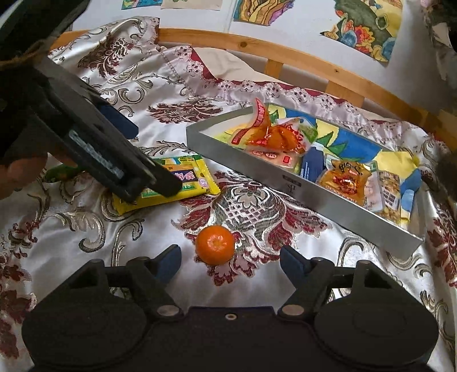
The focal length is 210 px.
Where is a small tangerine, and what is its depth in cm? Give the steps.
Location: (215, 244)
Edges: (213, 225), (217, 265)
Apparent size = sqrt((217 - 213)^2 + (265 - 225)^2) = 40 px
Physical size: about 3.5 cm
Distance from the camera = focal length * physical size / apparent size = 210 * 3.5 / 40 = 18.4 cm
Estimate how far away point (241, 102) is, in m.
0.522
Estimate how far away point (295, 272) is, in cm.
10.7
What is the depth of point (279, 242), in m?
0.191
